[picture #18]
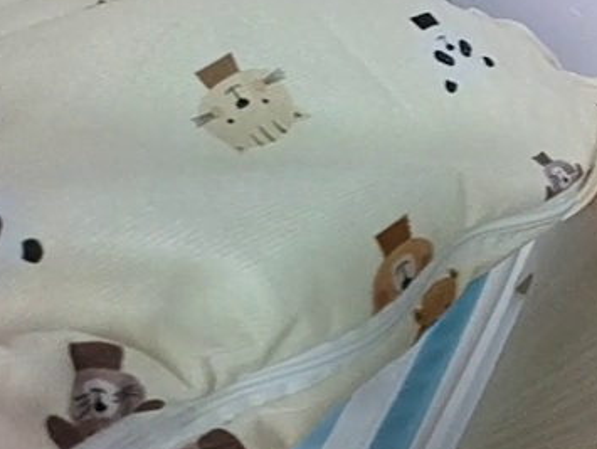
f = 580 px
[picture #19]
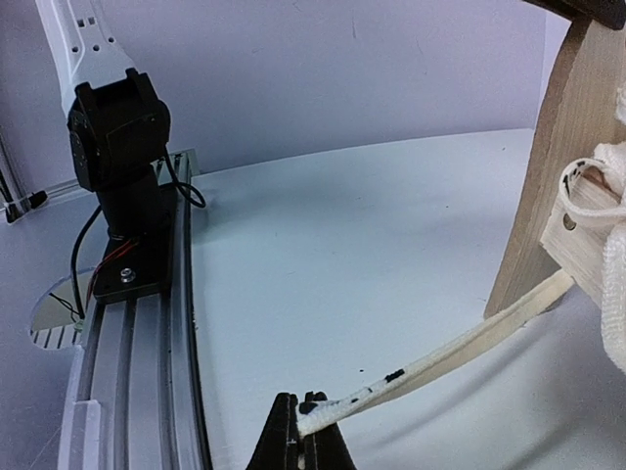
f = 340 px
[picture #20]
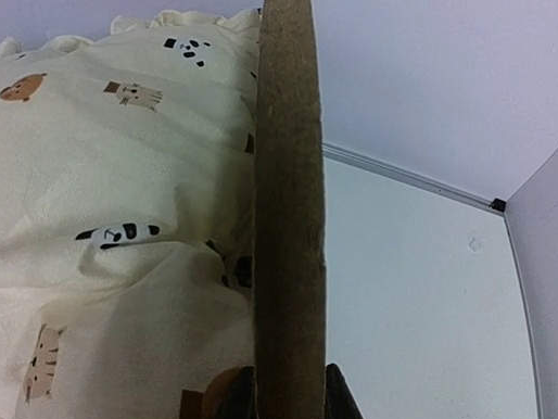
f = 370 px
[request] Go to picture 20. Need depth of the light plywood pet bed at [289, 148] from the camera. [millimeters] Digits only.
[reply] 63
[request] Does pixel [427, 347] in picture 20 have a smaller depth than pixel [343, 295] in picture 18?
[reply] no
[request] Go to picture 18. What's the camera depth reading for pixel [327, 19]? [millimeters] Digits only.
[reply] 176
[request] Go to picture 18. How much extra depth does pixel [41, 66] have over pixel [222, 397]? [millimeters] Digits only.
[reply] 35
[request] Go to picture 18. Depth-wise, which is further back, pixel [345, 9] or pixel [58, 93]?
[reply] pixel [345, 9]
